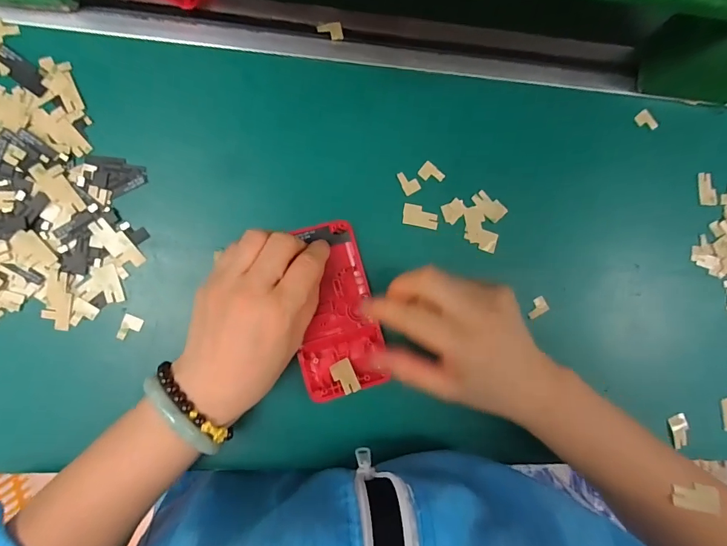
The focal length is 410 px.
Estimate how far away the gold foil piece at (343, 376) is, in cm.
29.3
